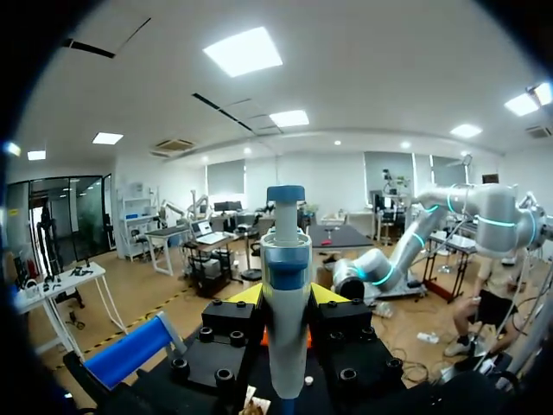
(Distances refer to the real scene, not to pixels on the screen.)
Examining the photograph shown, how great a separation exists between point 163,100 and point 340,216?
3804 mm

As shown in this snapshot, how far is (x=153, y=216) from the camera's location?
3914 mm

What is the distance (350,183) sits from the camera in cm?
497.6

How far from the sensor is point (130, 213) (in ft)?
10.771

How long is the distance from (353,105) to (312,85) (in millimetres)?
879

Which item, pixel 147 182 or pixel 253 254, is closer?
pixel 253 254

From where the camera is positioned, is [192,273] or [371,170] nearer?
[192,273]

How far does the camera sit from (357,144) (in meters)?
4.203

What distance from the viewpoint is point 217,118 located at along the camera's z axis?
2.606 metres

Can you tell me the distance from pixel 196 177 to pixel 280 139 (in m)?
3.596

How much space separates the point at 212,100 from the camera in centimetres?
198.2

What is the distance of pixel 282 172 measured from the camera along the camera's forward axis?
5.348 metres

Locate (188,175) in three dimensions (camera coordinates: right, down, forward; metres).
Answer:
(-3.252, -1.393, 5.448)

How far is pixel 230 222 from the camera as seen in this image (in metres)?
5.355

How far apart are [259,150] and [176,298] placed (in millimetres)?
4066

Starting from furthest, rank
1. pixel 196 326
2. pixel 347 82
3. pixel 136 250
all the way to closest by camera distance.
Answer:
pixel 136 250, pixel 347 82, pixel 196 326

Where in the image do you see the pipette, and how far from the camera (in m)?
(285, 284), 0.088 m

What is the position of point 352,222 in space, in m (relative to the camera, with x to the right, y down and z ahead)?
(1.876, 0.170, 4.894)
